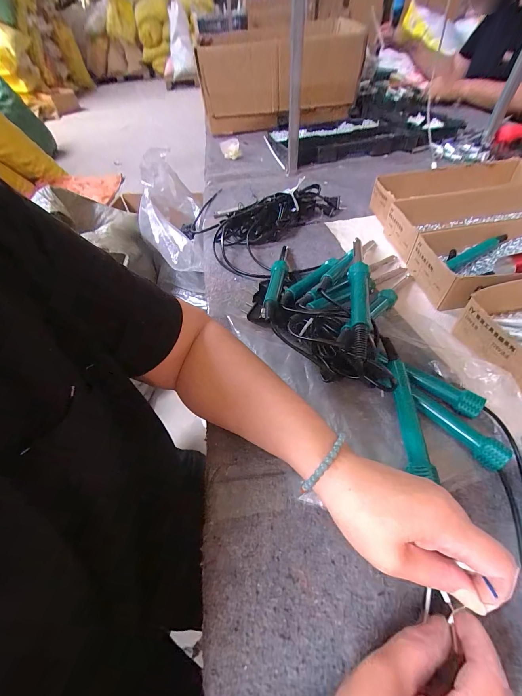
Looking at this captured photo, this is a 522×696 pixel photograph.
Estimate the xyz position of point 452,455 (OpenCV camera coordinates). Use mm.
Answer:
(177, 99, 263)

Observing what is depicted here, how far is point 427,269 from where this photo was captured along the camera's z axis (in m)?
0.397

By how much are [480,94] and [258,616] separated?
152.3 cm

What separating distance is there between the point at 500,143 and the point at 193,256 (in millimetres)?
789

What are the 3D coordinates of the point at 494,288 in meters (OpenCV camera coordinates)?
(0.276, -0.071, 0.337)

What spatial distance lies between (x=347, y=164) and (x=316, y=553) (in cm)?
81.4

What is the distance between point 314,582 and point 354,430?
0.432 ft

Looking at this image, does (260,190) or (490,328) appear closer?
(490,328)

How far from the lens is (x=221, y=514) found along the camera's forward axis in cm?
24.7

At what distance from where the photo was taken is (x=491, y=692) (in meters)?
0.138

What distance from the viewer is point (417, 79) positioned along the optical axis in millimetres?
1977

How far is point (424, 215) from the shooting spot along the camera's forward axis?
53.7cm

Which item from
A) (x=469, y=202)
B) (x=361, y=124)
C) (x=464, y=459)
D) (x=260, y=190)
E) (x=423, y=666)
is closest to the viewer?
(x=423, y=666)

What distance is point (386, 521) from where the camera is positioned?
0.176m

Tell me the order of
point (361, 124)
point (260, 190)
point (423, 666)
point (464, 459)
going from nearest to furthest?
point (423, 666) → point (464, 459) → point (260, 190) → point (361, 124)

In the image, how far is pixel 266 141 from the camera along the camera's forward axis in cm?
90.0

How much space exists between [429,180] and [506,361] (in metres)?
0.422

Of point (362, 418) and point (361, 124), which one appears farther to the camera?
point (361, 124)

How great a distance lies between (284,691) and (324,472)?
5.33 inches

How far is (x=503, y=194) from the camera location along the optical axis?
49.1cm

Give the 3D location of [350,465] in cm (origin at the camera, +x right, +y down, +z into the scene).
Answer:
(6.6, 8.6, 20.8)

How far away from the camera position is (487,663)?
0.489ft
